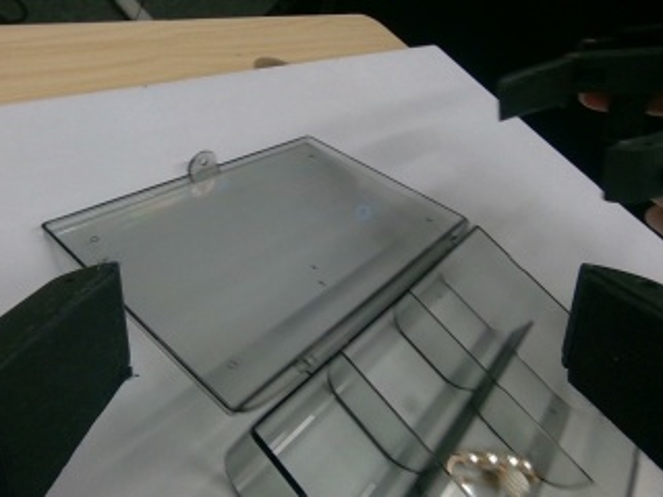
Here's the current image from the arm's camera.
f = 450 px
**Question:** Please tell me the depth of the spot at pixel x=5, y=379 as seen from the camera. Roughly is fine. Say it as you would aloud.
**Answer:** fifty-two millimetres

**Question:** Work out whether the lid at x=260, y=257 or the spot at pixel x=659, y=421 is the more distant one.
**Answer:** the lid at x=260, y=257

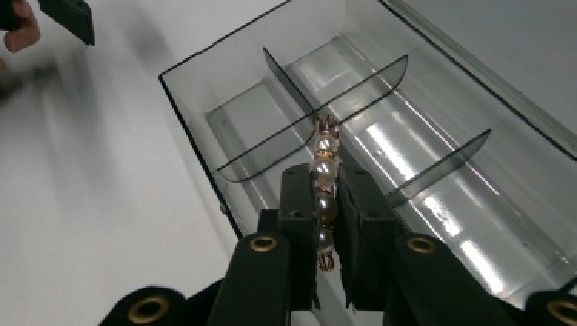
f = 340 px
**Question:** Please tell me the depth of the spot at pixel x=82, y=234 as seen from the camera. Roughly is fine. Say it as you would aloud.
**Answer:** two hundred three millimetres

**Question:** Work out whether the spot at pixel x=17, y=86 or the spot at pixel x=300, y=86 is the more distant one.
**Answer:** the spot at pixel x=17, y=86

